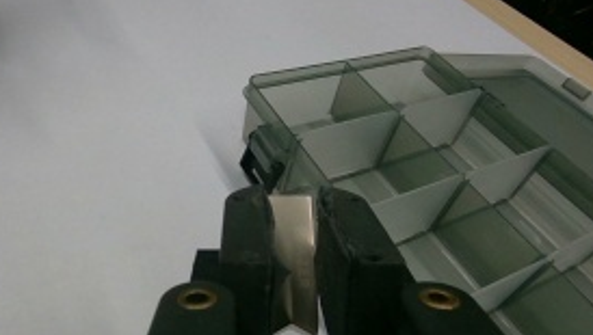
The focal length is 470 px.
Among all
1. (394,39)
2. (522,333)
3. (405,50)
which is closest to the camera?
(522,333)

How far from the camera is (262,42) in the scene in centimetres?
35.4

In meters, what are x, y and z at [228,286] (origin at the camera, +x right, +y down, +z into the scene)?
(-0.011, 0.019, 0.073)

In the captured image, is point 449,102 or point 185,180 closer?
point 185,180

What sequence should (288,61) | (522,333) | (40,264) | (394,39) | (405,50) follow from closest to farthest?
(40,264), (522,333), (405,50), (288,61), (394,39)

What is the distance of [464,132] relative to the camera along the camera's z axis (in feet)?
0.988

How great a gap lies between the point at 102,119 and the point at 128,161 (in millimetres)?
37

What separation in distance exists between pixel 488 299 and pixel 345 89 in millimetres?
141

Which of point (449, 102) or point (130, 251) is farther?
point (449, 102)

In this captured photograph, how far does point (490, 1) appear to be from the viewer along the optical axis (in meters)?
0.536

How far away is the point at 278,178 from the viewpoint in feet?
0.756

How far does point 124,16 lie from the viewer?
1.122 feet

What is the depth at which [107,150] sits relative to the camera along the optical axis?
245 mm

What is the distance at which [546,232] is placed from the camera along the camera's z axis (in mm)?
268

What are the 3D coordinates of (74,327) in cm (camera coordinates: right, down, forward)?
(-8.7, 6.3, 17.4)

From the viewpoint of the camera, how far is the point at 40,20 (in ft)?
1.040

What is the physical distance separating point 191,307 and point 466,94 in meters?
0.242

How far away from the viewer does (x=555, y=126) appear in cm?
34.1

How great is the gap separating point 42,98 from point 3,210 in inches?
3.31

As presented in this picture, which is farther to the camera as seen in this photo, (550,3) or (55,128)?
(550,3)

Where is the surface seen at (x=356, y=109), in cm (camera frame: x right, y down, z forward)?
(3.3, -3.3, 27.8)

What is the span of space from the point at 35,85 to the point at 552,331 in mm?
296

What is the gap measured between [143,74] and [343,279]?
0.844 feet
